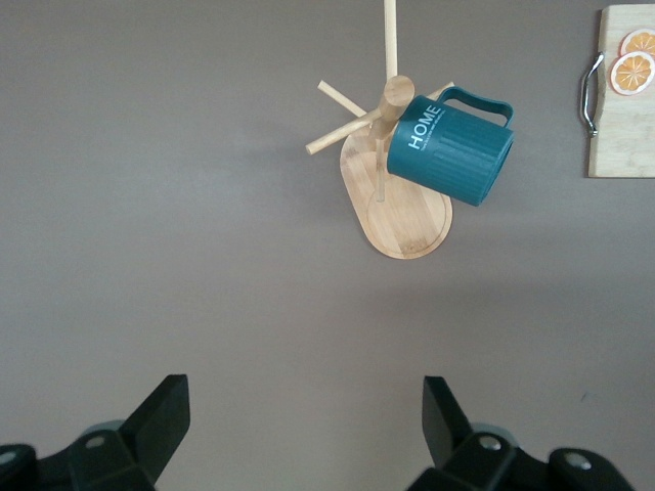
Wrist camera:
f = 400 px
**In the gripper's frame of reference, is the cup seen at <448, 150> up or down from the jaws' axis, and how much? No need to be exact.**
13 centimetres up

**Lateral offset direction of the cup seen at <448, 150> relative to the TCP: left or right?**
right

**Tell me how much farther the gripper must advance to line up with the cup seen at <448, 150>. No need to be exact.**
about 20 centimetres

